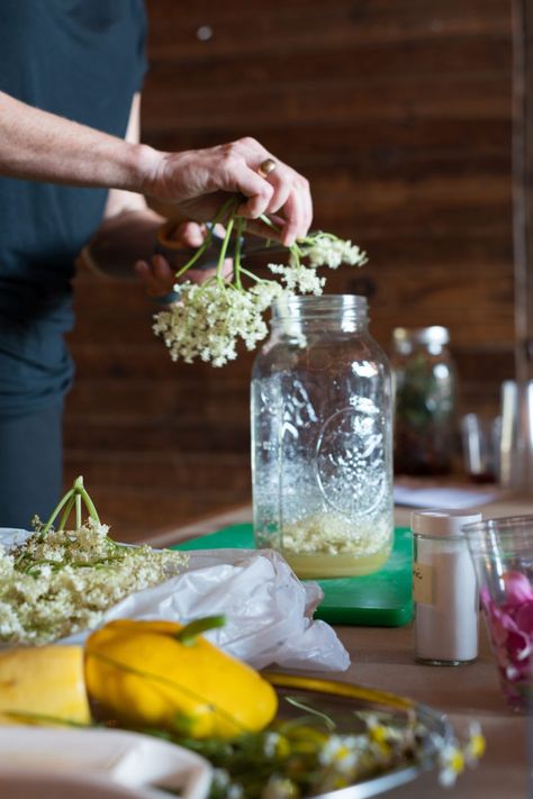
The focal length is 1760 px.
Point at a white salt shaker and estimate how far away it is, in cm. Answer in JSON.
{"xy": [444, 588], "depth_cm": 128.4}
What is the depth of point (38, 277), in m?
1.947
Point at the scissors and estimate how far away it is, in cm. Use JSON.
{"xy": [211, 250], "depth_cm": 170.3}
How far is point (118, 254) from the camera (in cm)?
204.5
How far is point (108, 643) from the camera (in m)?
1.083
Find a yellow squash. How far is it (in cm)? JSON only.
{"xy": [173, 681], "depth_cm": 105.3}
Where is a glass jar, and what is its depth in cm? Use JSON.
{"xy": [322, 438], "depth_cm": 161.3}
